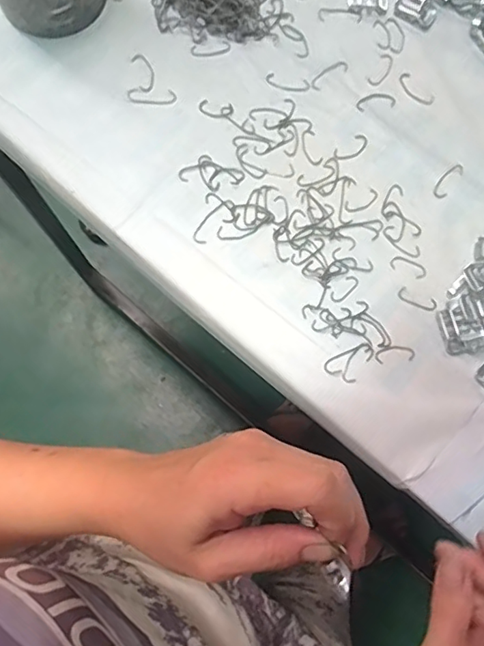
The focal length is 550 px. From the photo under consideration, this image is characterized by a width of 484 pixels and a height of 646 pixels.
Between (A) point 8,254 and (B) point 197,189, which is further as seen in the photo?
(A) point 8,254

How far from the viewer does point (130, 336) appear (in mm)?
1278

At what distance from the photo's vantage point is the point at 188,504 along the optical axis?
23.8 cm

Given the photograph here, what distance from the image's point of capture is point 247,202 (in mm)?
490

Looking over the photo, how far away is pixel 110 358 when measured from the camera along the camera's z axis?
1.274 meters

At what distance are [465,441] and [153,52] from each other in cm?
44.8

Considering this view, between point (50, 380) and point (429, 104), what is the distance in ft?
3.449

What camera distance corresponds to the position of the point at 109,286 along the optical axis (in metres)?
1.222

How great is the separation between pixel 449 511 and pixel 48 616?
30.0 centimetres

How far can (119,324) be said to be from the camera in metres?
1.285

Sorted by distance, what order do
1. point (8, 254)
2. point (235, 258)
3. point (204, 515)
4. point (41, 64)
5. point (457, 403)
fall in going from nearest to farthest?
point (204, 515), point (457, 403), point (235, 258), point (41, 64), point (8, 254)

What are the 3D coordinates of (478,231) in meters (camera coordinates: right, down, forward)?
(0.208, -0.080, 0.472)

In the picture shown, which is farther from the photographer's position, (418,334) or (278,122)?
(278,122)

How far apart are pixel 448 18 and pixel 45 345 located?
107.5 cm

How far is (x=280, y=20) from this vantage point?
0.546m

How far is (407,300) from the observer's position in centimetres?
45.7

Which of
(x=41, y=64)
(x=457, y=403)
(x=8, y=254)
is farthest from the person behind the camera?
(x=8, y=254)

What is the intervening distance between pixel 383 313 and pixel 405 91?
0.219 m

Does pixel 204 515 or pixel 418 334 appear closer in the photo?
pixel 204 515

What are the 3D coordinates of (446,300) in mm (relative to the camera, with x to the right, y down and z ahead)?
(173, -19, 453)

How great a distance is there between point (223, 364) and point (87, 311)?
35.2 centimetres

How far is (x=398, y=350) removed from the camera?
44.3 cm

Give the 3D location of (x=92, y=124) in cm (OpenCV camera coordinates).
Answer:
(-13.3, -17.7, 51.7)
